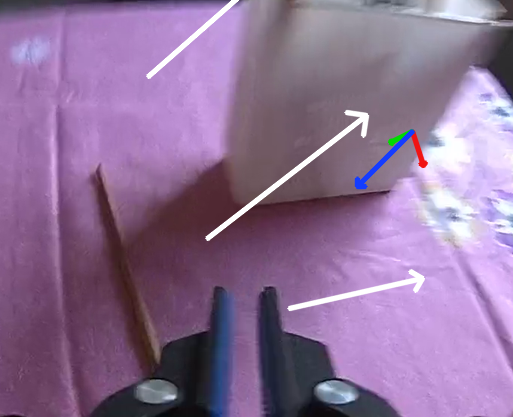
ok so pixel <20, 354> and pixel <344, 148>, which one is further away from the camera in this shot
Pixel <344, 148>.
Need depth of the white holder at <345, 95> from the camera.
24.7 centimeters.
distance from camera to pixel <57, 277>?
25.7 centimeters.
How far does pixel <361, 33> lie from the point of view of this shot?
21.1 centimeters.
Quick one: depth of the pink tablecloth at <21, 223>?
27.3 centimeters.
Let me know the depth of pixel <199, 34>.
43.3 centimeters.
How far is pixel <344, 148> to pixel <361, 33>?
8.9 centimeters.
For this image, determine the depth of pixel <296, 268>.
29.3 centimeters.
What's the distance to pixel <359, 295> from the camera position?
28.8 centimeters.
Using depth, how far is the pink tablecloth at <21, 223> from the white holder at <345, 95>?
21.6 centimeters.
